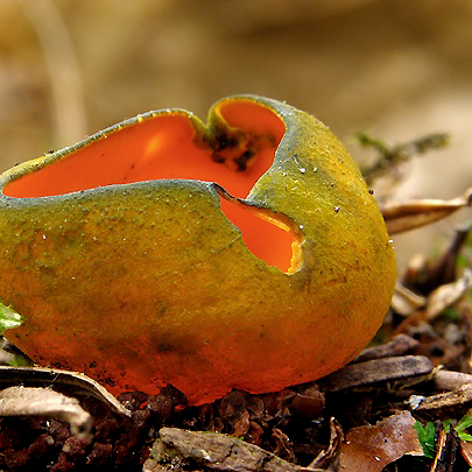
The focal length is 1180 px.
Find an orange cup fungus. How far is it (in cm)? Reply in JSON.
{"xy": [188, 253], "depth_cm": 8.5}
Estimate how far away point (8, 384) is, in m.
0.09
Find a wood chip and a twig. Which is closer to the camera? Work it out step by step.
Wood chip: pixel (377, 372), depth ~ 9.9 cm
Twig: pixel (397, 152), depth ~ 14.0 cm
Compare the depths: 9.9 < 14.0
Answer: wood chip
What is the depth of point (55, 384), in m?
0.09
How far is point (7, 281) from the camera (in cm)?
8.9
